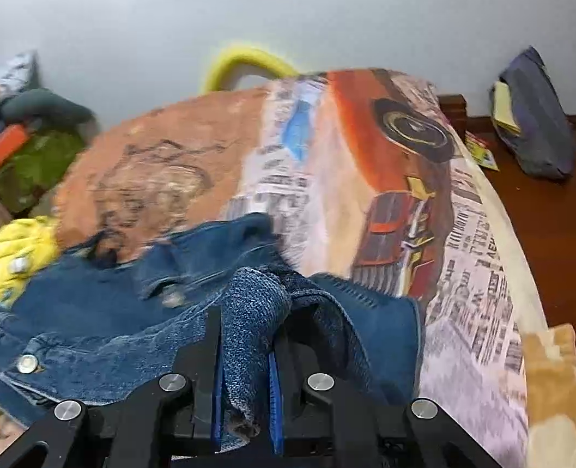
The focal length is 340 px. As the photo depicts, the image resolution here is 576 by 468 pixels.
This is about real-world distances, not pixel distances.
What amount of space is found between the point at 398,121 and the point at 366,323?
0.37 meters

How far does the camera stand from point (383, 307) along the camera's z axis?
11.29 inches

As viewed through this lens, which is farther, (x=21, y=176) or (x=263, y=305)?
(x=21, y=176)

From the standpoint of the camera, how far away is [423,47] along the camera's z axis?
1074mm

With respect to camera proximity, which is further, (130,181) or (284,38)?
(284,38)

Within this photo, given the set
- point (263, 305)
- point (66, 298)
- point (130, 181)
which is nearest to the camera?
point (263, 305)

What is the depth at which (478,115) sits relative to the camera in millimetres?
1236

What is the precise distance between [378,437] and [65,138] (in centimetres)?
189.7

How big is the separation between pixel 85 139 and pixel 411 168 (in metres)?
1.78

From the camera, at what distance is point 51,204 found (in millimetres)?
974

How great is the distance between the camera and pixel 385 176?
0.46 m

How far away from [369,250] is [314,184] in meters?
0.12

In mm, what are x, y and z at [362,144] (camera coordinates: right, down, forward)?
(114, -134, 488)

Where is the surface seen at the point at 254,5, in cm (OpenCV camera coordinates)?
(-9.3, -85.0, 104.3)

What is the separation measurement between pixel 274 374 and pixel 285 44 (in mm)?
1319

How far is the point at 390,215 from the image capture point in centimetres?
42.3

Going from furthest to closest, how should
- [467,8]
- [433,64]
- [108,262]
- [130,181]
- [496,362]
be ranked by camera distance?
[433,64], [467,8], [130,181], [108,262], [496,362]

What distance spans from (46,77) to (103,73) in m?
0.39

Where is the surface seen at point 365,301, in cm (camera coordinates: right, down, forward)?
(7.1, 6.0, 29.8)

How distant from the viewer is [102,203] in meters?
0.55

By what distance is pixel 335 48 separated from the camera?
1.15 metres

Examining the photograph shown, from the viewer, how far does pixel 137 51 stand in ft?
3.96

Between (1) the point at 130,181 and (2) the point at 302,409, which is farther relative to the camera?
(1) the point at 130,181
